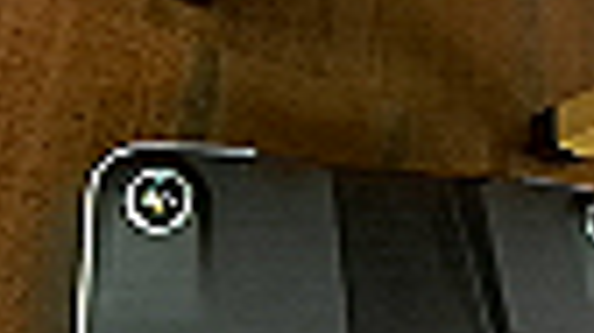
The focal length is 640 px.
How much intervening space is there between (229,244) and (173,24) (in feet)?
1.480

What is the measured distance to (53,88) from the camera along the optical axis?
832 millimetres

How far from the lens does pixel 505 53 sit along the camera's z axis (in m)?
1.179

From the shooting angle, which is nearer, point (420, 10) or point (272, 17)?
point (272, 17)

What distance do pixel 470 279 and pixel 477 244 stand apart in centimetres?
4.0

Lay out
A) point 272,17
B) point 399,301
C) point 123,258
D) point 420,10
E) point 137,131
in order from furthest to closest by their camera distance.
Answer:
point 420,10
point 272,17
point 137,131
point 399,301
point 123,258

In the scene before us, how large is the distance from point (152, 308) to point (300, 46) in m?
0.566

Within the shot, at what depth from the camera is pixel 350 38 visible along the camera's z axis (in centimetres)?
104.5

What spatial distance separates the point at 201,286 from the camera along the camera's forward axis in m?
0.554

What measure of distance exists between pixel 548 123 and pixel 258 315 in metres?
0.780

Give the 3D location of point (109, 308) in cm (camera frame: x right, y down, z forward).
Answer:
(-14.4, 11.0, 52.4)

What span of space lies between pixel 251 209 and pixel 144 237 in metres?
0.095

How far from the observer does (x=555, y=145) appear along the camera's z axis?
110.5 cm

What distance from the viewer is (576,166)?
121.3 centimetres

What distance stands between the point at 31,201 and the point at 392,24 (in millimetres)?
628

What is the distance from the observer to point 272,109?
0.950 m

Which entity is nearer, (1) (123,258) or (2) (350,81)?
(1) (123,258)

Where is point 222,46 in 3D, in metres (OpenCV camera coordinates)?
(-0.106, -0.176, 0.942)

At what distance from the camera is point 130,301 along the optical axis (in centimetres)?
53.1

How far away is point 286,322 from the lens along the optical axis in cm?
57.1

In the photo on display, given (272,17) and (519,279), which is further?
(272,17)

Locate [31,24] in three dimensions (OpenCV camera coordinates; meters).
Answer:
(-0.333, -0.181, 0.842)

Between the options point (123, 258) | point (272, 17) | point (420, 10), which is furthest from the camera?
point (420, 10)
